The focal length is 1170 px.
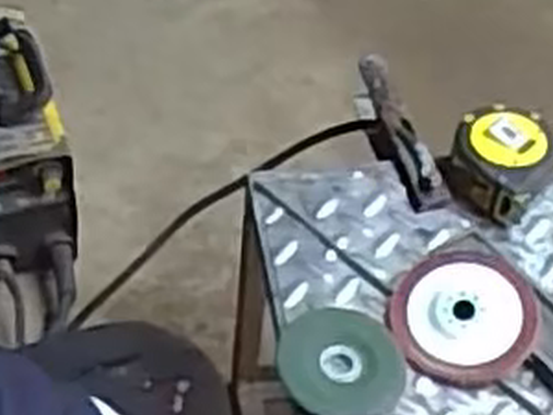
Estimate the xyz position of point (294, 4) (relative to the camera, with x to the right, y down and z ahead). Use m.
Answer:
(0.022, -0.259, 1.499)

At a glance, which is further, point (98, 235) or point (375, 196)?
point (98, 235)

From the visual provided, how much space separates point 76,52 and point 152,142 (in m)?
0.182

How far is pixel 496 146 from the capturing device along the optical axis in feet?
2.943

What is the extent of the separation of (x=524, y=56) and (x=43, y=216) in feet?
2.145

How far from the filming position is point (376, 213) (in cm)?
88.6

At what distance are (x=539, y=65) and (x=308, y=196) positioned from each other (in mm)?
674

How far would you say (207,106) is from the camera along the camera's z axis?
1.370m

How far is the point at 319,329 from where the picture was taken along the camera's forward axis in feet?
2.647

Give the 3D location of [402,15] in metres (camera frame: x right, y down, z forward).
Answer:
(0.158, -0.240, 1.485)

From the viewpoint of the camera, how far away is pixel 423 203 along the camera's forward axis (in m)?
0.889

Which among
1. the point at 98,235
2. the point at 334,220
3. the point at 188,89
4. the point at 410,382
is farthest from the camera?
the point at 188,89

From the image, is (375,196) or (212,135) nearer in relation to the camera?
(375,196)

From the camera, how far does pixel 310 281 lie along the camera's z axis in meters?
0.841

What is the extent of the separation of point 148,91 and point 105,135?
0.295 ft

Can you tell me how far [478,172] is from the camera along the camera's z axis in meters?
0.895

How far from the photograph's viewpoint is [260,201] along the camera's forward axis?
88.9 centimetres

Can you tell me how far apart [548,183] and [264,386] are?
36.7 cm

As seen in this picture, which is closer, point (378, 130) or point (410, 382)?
point (410, 382)

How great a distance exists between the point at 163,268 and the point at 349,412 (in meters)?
0.481

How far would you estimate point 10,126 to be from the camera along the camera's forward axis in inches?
42.75

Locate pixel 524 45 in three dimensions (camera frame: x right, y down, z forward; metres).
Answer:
(0.304, -0.200, 1.474)

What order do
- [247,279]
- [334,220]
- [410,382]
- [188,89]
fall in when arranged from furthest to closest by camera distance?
[188,89], [247,279], [334,220], [410,382]
